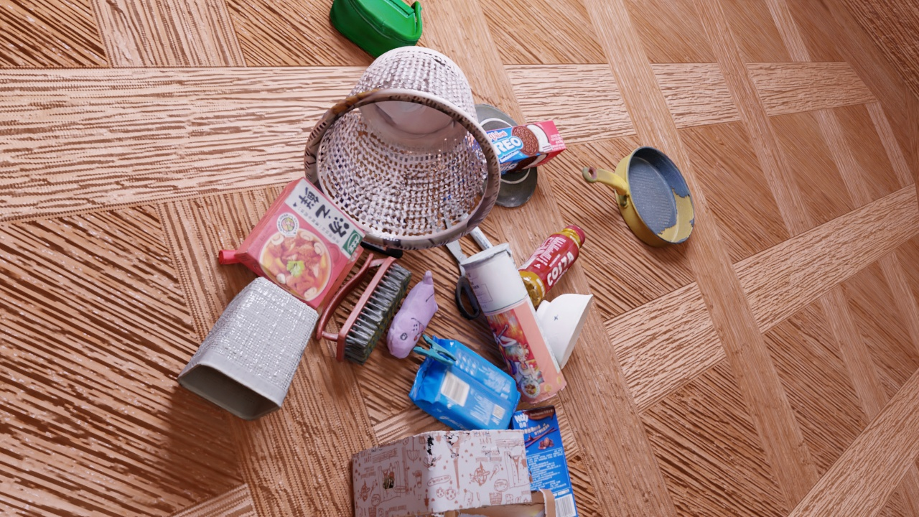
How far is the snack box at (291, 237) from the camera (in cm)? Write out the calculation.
Edge pixels: (305, 178), (230, 264)
Actual size across the view ~ 13.0 cm
Size in the image = sqrt((305 - 230)**2 + (264 - 178)**2) = 114 px
Focal length ~ 660 px
Depth = focal length * actual size / size in the image = 660 * 13.0 / 114 = 75.3 cm
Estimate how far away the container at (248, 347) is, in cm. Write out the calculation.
Edge pixels: (292, 295), (219, 406)
Actual size across the view ~ 13.8 cm
Size in the image = sqrt((292 - 219)**2 + (406 - 295)**2) = 133 px
Depth = focal length * actual size / size in the image = 660 * 13.8 / 133 = 68.5 cm
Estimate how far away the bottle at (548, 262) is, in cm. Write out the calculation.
Edge pixels: (580, 228), (528, 293)
Actual size across the view ~ 12.9 cm
Size in the image = sqrt((580 - 528)**2 + (293 - 228)**2) = 83 px
Depth = focal length * actual size / size in the image = 660 * 12.9 / 83 = 102.6 cm
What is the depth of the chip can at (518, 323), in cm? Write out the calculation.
Edge pixels: (483, 250), (545, 400)
Actual size across the view ~ 22.3 cm
Size in the image = sqrt((545 - 483)**2 + (400 - 250)**2) = 162 px
Depth = focal length * actual size / size in the image = 660 * 22.3 / 162 = 90.9 cm
